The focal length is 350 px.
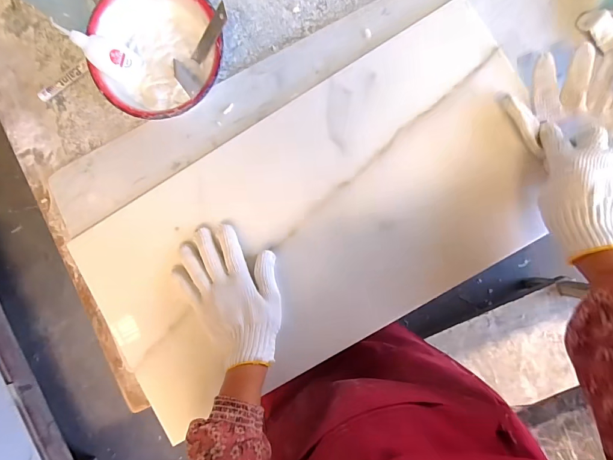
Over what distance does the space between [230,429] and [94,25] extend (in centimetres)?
50.4

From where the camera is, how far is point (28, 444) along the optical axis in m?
1.108

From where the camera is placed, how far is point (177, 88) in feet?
1.539

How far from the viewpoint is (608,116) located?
41.5 centimetres

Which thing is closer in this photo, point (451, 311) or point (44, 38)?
point (44, 38)

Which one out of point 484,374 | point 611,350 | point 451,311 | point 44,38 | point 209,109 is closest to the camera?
point 611,350

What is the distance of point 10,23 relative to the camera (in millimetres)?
531

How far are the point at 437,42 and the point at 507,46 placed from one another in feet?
0.283

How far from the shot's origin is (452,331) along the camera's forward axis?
1.055 meters

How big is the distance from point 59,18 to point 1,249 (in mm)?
1256

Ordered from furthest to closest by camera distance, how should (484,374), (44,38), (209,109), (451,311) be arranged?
(451,311) > (484,374) > (44,38) > (209,109)

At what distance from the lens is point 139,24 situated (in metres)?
0.480

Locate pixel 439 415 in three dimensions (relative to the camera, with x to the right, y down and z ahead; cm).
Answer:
(13.8, 19.3, 36.0)

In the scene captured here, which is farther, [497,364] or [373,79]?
[497,364]

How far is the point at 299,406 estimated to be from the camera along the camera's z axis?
47.1cm

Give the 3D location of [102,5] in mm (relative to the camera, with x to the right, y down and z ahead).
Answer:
(-253, -278, 450)

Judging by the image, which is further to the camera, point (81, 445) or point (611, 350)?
point (81, 445)

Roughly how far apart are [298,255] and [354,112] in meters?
0.192

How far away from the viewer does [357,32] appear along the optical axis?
0.472 m

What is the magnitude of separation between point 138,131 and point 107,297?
227 millimetres

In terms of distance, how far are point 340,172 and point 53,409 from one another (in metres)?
1.416

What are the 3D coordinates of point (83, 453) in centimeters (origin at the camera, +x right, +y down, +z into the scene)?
(-82.7, 82.9, 126.3)

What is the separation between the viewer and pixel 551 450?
1.586ft
